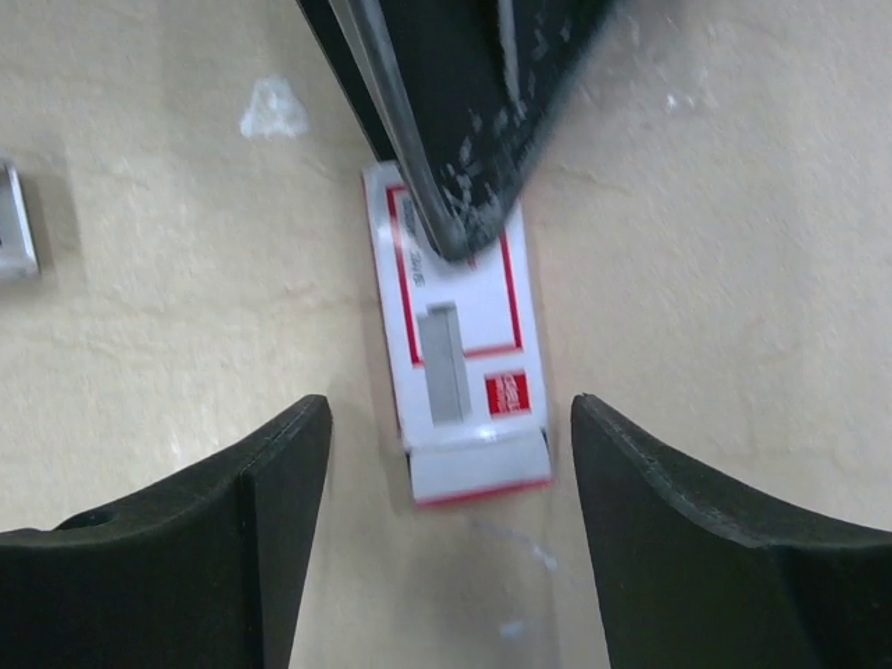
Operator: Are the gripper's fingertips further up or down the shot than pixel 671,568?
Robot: up
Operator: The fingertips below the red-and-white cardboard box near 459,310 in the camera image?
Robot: yes
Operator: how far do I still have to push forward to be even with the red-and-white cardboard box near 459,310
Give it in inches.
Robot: 0.7
